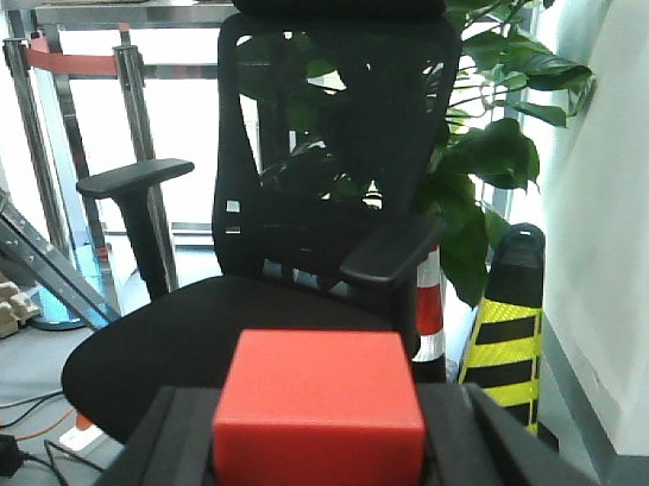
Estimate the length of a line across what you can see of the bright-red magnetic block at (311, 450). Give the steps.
Actual size ≈ 2.9 cm
Endpoints: (214, 450), (422, 450)
Size in the image = 422 - 214 = 208 px
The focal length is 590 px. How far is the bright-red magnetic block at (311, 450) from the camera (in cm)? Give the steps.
Distance = focal length × actual size / size in the image = 590 × 2.9 / 208 = 8.2 cm
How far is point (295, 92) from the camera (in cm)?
109.0
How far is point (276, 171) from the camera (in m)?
1.140
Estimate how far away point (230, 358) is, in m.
0.949
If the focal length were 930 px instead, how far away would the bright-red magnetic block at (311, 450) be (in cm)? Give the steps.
Distance = focal length × actual size / size in the image = 930 × 2.9 / 208 = 13.0 cm
